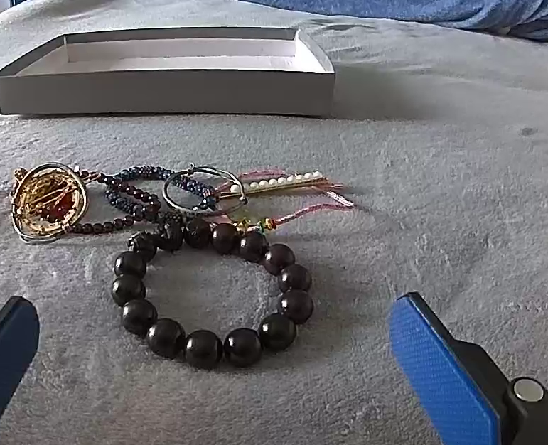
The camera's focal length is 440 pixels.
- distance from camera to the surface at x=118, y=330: 16 cm
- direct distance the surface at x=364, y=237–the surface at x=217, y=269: 8 cm
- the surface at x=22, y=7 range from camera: 66 cm
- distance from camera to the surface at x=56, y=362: 14 cm
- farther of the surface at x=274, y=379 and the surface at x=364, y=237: the surface at x=364, y=237
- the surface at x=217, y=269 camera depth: 20 cm
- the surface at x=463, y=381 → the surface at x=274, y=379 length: 8 cm
